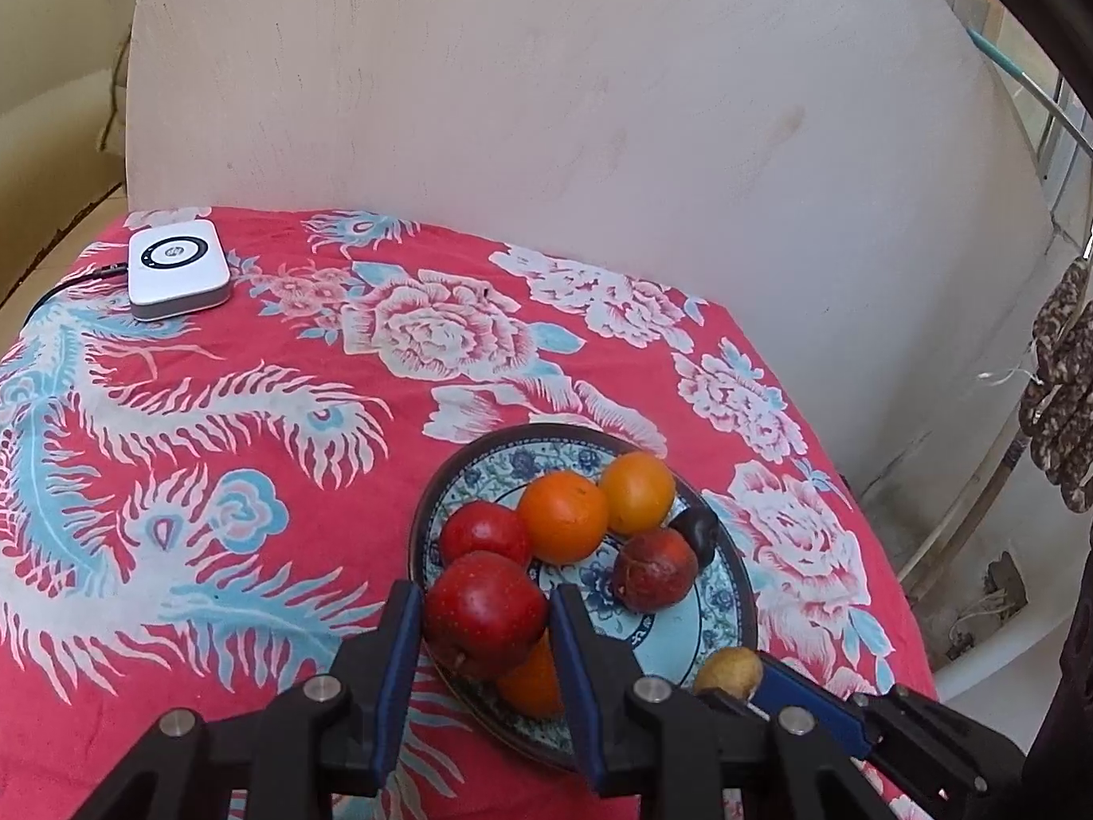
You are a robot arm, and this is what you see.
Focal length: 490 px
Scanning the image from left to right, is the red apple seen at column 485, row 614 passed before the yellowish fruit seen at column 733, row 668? Yes
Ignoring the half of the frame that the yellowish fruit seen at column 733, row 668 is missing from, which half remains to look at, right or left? Right
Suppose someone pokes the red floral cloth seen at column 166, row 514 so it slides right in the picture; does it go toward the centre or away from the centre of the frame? Toward the centre
